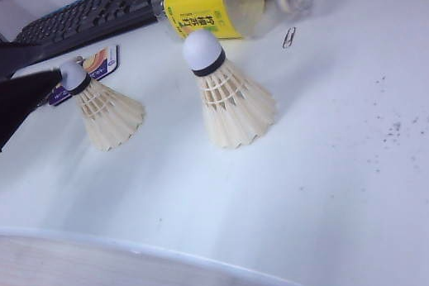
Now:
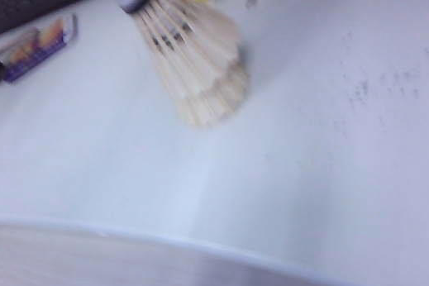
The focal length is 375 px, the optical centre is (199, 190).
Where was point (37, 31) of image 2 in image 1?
[82, 60]
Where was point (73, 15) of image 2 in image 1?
[117, 45]
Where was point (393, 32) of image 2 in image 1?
[424, 78]
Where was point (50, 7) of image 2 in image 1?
[96, 38]
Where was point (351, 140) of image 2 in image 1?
[383, 176]
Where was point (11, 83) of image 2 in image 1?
[55, 106]
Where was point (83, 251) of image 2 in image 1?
[115, 268]
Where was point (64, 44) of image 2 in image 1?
[108, 73]
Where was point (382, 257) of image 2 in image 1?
out of view
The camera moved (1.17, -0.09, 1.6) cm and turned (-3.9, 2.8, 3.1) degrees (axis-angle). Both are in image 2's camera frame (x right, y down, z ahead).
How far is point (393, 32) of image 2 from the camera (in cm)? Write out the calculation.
Match in image 1: (424, 78)
Lens distortion: small
With the camera's turn undone = (424, 78) rotated by (3.9, -2.8, -3.1) degrees = (398, 41)
Parallax in y = 41 - 32 = 9 px, too small to triangulate
Depth by eye ≈ 23.3 cm
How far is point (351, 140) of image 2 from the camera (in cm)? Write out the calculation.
Match in image 1: (383, 176)
Lens distortion: small
With the camera's turn undone = (383, 176) rotated by (3.9, -2.8, -3.1) degrees = (360, 142)
Parallax in x = 360 - 351 = 9 px, too small to triangulate
Depth by eye ≈ 21.1 cm
